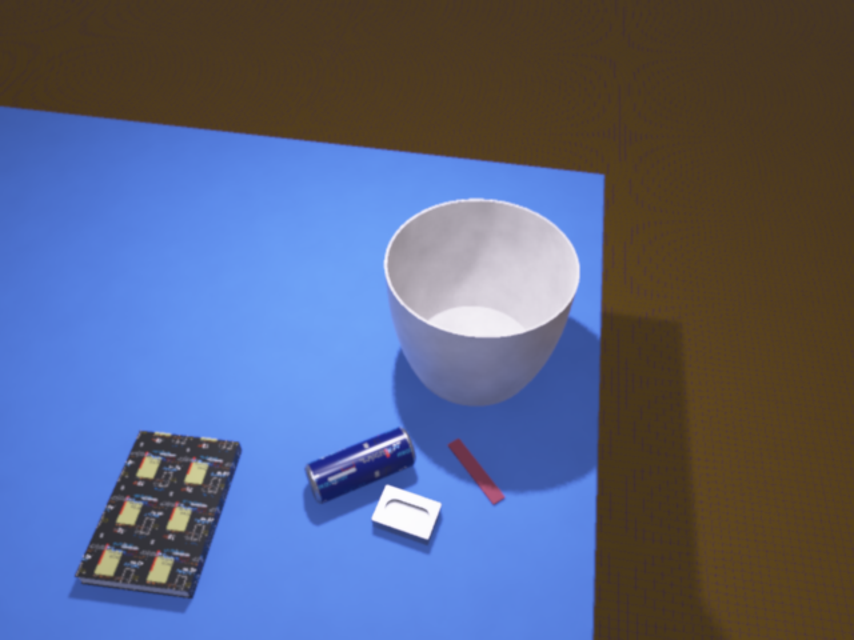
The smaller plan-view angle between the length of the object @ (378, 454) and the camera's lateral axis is 26°.
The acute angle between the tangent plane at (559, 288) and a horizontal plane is 84°.
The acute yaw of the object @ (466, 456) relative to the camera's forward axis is 34°.
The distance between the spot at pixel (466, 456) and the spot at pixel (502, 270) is 0.29 m.
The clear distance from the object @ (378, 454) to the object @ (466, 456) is 0.05 m.
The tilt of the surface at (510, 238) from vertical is 4°.
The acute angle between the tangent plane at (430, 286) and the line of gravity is 14°.
